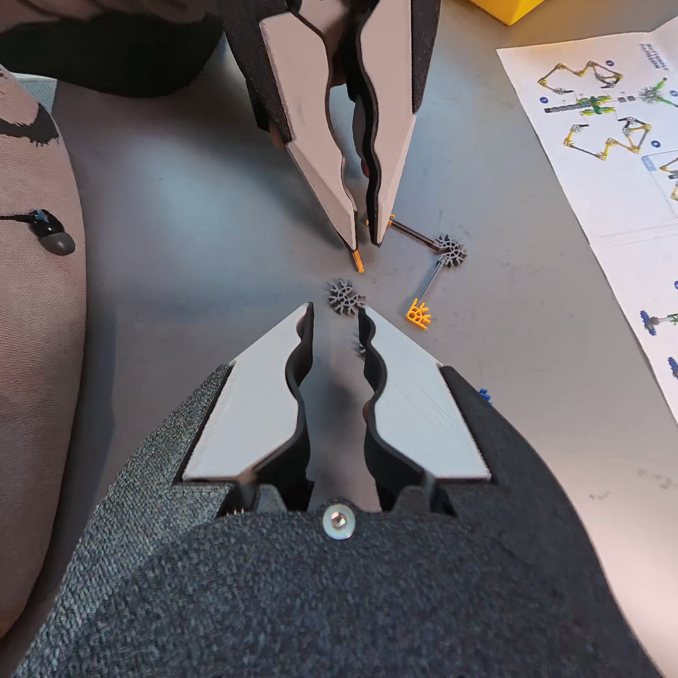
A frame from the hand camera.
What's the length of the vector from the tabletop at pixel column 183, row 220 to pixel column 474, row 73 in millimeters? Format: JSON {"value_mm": 255}
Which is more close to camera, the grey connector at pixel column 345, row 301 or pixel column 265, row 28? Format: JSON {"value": "pixel column 265, row 28"}
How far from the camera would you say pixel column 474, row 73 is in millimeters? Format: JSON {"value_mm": 230}
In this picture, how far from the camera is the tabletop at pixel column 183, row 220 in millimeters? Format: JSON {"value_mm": 186}
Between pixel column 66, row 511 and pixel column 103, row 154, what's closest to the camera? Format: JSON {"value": "pixel column 66, row 511"}
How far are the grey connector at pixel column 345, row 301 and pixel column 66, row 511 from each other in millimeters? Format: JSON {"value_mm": 177}
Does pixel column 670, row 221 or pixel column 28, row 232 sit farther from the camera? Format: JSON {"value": "pixel column 670, row 221"}
